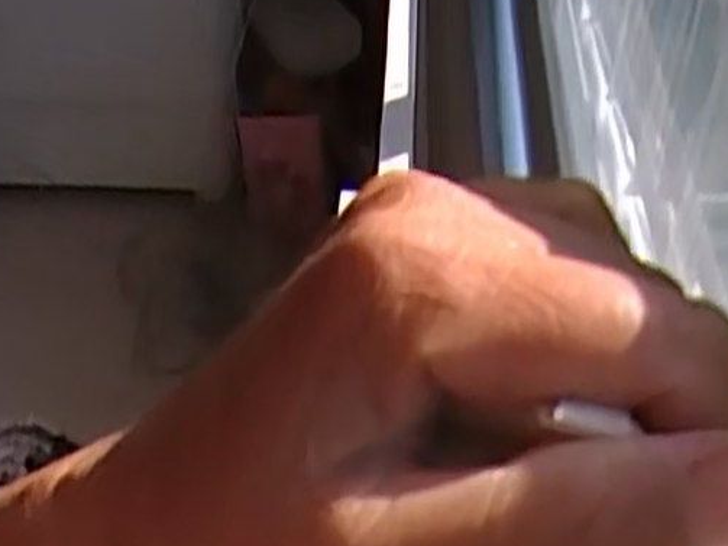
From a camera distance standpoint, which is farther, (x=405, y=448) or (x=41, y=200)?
(x=41, y=200)

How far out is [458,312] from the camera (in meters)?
0.156

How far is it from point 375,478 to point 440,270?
30 millimetres

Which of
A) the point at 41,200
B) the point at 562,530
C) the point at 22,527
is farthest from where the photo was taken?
the point at 41,200

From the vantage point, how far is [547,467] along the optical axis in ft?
0.491

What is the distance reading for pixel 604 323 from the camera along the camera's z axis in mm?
154

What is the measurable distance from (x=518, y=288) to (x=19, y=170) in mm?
1725

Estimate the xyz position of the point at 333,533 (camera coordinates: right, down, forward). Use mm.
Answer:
(-4, 35, 153)

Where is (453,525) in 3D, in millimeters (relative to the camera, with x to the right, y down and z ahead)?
(12, 33, 150)

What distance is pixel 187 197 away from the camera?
1786 mm

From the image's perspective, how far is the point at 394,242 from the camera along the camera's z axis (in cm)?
16.1

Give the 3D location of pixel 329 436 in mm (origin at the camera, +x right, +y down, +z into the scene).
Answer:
(-5, 23, 158)

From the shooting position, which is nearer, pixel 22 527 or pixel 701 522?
pixel 701 522

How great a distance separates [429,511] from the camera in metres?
0.151

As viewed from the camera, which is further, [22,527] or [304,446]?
[22,527]

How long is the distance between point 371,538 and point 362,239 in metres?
0.041

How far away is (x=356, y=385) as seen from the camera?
0.518 feet

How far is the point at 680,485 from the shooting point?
0.147 m

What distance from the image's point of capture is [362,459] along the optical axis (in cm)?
15.9

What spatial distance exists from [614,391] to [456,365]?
0.83 inches

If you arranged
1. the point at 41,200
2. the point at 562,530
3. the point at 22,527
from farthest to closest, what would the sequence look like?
the point at 41,200 > the point at 22,527 > the point at 562,530
